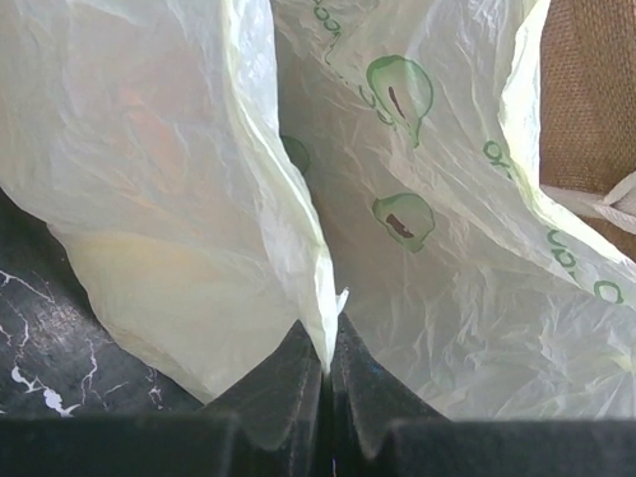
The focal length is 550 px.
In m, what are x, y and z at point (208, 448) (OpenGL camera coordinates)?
(-0.007, -0.013, -0.033)

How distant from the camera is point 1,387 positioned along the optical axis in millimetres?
326

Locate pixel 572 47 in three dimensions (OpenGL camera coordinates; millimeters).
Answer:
(119, 89, -254)

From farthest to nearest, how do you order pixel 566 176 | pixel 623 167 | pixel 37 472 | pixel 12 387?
pixel 12 387
pixel 566 176
pixel 623 167
pixel 37 472

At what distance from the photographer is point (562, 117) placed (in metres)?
0.276

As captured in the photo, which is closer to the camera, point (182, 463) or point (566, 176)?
point (182, 463)

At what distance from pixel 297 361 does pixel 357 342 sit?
0.056 ft

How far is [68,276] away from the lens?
34.5cm

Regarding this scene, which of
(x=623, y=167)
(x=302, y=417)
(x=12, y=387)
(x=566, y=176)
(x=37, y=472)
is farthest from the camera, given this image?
(x=12, y=387)

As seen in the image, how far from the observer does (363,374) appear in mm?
94

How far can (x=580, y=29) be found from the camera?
247 mm

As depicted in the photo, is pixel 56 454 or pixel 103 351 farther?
pixel 103 351

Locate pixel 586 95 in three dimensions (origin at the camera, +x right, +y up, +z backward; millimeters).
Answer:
(128, 68, -259)

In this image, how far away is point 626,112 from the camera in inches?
9.68

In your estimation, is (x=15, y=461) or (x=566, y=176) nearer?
(x=15, y=461)

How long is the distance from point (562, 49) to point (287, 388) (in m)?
0.238

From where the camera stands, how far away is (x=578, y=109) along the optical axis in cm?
26.6

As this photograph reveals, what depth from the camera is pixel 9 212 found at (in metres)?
0.325

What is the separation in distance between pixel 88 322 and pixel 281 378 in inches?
11.68

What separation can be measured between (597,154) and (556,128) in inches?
0.99

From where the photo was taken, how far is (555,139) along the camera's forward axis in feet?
0.935

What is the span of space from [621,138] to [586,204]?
0.115 feet

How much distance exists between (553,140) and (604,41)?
0.189ft
